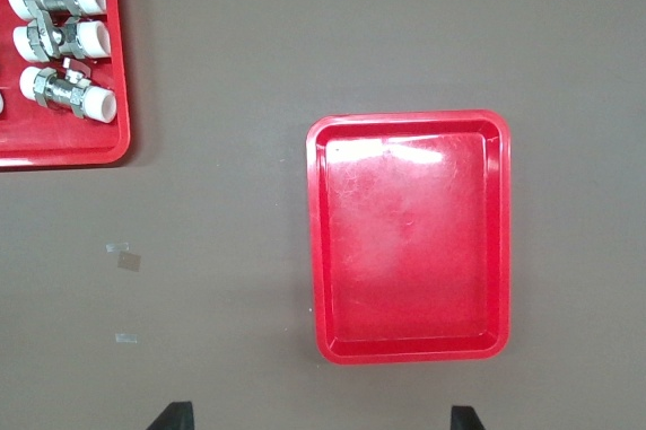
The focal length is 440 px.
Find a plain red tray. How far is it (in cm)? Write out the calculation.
Location: (409, 243)
Edge pixels: (406, 112), (417, 362)
Size in the image = √((417 - 406)² + (362 - 112)²) = 250 px
True size ≈ 33.4 cm
Distance = focal length × true size / size in the image = 440 × 33.4 / 250 = 58.8 cm
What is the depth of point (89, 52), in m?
0.541
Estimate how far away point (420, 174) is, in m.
0.597
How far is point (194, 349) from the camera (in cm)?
62.8
